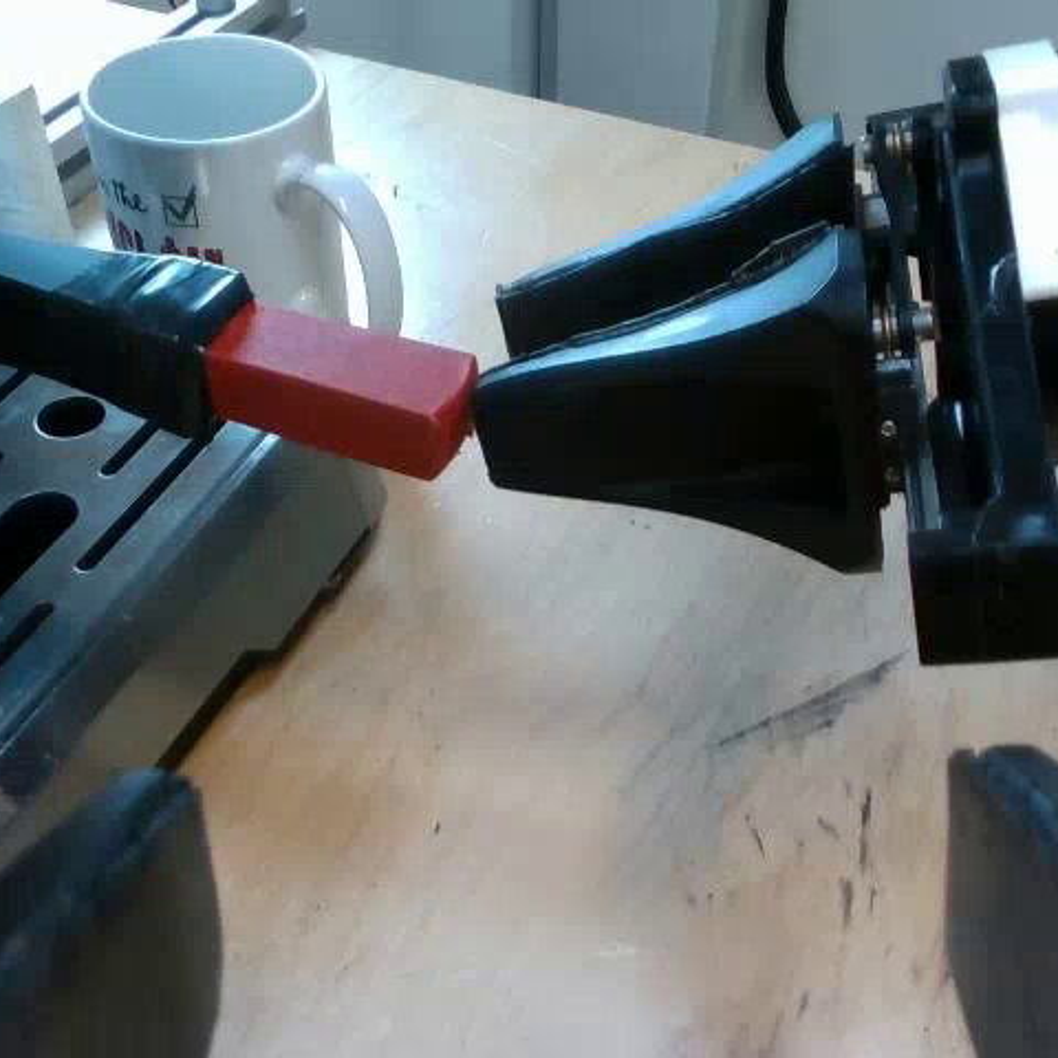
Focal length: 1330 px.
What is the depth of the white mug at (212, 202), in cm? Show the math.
True size ≈ 8.3 cm
Edges: (111, 229), (344, 169)
Size in pixels = sqrt((344 - 111)^2 + (229 - 169)^2) = 241 px
Depth = focal length * true size / size in pixels = 1330 * 8.3 / 241 = 45.8 cm
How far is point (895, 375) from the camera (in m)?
0.20
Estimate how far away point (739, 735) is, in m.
0.38
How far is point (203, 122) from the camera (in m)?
0.49
